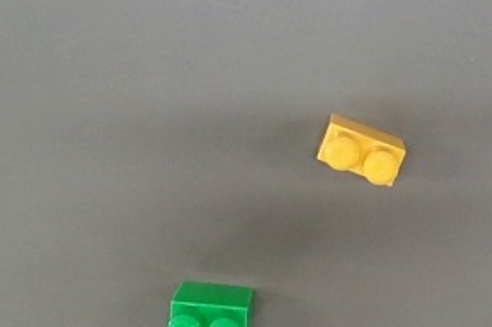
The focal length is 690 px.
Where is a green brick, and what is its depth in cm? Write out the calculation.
Position in the image: (212, 311)
Opposite edges: (168, 311), (252, 319)
Size in pixels = √((252 − 168)² + (319 − 311)²) = 84 px
Actual size ≈ 6.7 cm
Depth = focal length × actual size ÷ size in pixels = 690 × 6.7 ÷ 84 = 55.0 cm
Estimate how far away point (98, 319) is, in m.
0.591
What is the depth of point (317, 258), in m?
0.580
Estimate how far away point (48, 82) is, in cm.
55.6
